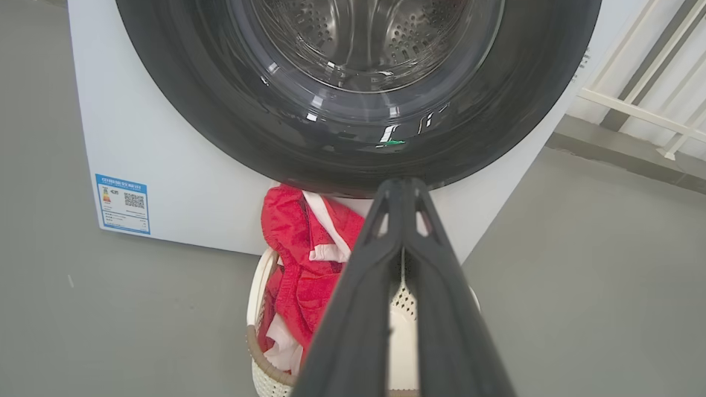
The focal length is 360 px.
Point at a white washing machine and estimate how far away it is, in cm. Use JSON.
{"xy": [333, 19], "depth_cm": 45.3}
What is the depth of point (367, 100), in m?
0.50
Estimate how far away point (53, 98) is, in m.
0.76
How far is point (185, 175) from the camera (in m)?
0.51
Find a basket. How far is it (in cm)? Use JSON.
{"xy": [273, 382], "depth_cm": 37.8}
